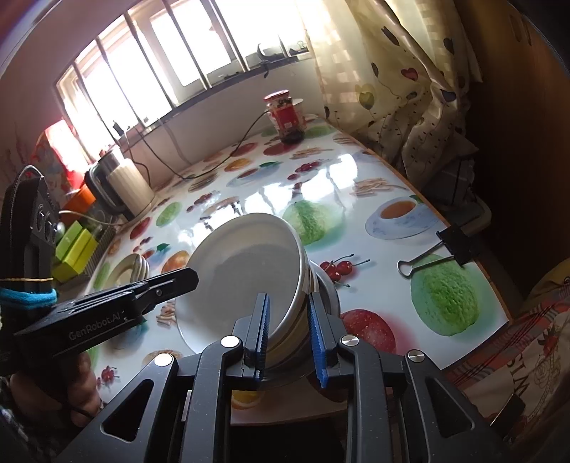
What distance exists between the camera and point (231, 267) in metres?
0.172

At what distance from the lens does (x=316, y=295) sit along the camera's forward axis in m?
0.113

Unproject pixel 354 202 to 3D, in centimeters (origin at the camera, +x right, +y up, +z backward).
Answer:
(9.7, 5.5, -28.9)

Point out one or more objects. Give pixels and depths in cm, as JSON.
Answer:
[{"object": "bowls", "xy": [242, 271], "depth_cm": 16.7}, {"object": "red-lidded jar", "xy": [287, 118], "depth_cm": 46.7}, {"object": "kettle", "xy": [125, 189], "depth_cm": 50.6}, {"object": "black binder clip", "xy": [458, 245], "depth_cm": 18.2}]

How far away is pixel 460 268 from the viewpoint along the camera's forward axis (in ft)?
0.554

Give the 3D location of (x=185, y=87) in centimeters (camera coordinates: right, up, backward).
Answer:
(-36.4, 56.4, -59.3)

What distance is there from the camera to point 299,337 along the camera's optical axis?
0.127 metres

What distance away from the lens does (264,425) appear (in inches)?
5.65

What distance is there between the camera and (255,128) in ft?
2.231

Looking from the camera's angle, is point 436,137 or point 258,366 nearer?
point 258,366

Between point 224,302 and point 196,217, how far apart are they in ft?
1.004

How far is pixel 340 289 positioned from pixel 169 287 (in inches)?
6.17

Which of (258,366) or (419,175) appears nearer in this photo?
(258,366)

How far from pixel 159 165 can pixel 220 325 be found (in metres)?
0.779

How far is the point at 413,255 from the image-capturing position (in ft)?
0.664

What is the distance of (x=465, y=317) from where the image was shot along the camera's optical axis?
0.136 m

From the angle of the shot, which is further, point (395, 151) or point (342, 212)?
point (395, 151)

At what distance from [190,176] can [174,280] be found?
0.588 m
